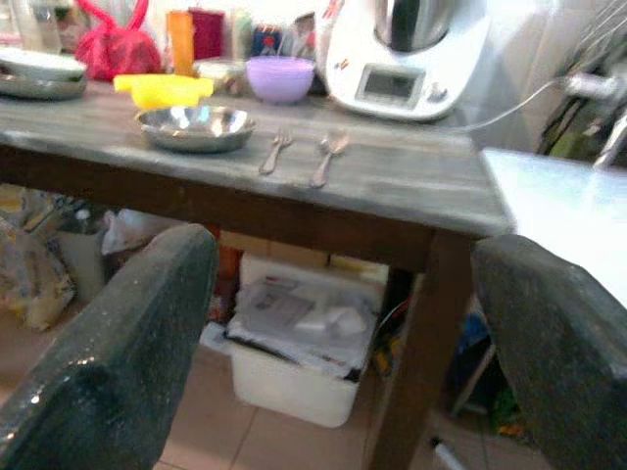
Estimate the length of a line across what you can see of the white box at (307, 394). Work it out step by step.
Real size ≈ 28.8 cm
Opposite edges: (234, 370), (351, 409)
Size in pixels = √((351 − 234)² + (409 − 370)²) = 123 px
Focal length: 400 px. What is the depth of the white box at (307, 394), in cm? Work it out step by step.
Distance = focal length × real size ÷ size in pixels = 400 × 28.8 ÷ 123 = 93.7 cm
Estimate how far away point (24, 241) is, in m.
0.993
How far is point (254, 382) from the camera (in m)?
0.938
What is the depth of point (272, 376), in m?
0.905
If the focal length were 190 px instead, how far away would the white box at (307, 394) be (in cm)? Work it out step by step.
Distance = focal length × real size ÷ size in pixels = 190 × 28.8 ÷ 123 = 44.5 cm
